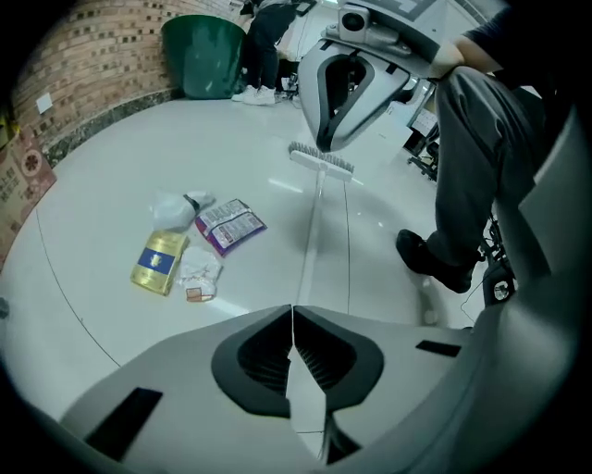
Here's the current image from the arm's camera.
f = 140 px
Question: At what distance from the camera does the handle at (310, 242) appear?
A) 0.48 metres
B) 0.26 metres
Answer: B

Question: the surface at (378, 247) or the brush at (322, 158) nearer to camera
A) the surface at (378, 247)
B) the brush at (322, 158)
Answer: A

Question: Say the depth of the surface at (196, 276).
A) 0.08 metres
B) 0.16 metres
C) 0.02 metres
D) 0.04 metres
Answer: B

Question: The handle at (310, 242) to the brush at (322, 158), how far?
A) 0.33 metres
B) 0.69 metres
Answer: A

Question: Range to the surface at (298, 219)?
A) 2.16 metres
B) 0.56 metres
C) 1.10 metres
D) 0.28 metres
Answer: D

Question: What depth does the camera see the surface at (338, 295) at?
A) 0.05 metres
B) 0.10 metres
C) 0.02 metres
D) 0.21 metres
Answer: D

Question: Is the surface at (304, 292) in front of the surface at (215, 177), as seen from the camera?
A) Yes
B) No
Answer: A

